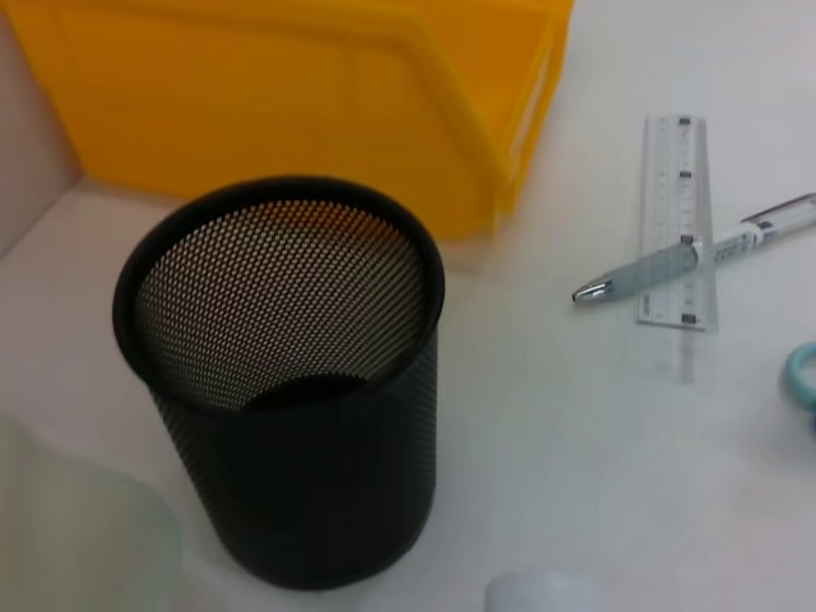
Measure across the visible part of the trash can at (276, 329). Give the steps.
Actual span ≈ 12.3 cm
Opposite edges: (265, 579), (284, 179)
Span in the image = √((284 - 265)² + (579 - 179)²) = 400 px
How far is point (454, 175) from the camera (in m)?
0.298
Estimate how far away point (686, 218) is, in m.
0.342
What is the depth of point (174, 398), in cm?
17.4
